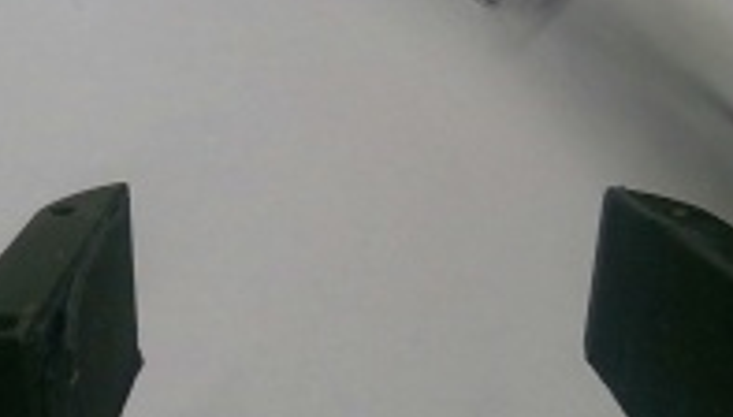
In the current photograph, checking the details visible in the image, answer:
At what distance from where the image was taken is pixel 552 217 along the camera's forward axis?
1.020 feet

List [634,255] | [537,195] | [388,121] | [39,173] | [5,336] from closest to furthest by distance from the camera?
[5,336]
[634,255]
[39,173]
[388,121]
[537,195]

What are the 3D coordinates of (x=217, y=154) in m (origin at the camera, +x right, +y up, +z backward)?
(-0.045, 0.016, -0.240)

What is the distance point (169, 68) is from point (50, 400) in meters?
0.191

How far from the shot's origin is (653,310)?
96 millimetres

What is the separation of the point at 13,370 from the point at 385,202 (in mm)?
203

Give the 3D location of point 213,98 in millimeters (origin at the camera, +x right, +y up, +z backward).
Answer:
(-48, 34, -252)

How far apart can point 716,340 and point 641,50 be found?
1.210 ft

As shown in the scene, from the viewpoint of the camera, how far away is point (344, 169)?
265 millimetres

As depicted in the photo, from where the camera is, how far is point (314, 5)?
306mm

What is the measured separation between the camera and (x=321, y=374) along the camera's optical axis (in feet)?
0.710

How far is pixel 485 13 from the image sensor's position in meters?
0.366

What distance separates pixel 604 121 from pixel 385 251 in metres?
0.160

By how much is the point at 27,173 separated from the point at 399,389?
0.383 feet

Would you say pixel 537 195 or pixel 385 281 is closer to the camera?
pixel 385 281

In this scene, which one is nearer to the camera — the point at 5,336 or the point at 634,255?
the point at 5,336

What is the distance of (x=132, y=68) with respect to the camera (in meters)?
0.240

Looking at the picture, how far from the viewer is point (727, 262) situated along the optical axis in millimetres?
85

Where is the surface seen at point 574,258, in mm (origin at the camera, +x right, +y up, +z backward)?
(75, -19, -304)

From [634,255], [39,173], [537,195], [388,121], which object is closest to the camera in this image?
[634,255]

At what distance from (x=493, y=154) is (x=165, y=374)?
0.543 feet

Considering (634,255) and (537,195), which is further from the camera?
(537,195)

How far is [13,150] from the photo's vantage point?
0.665 feet
